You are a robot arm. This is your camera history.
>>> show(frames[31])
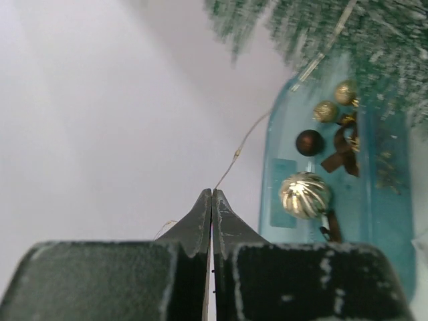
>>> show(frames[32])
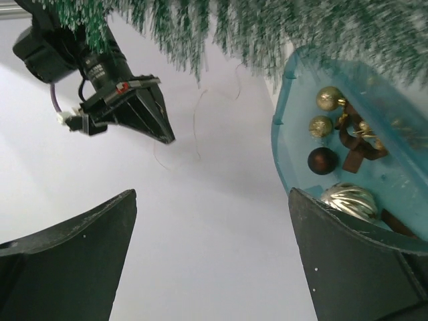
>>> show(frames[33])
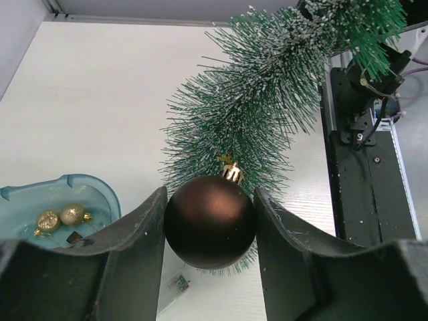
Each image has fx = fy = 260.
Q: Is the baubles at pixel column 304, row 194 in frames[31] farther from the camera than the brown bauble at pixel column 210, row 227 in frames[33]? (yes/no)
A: Yes.
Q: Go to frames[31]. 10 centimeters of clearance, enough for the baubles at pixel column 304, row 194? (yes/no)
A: Yes.
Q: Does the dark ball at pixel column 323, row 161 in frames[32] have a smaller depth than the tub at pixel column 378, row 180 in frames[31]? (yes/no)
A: No.
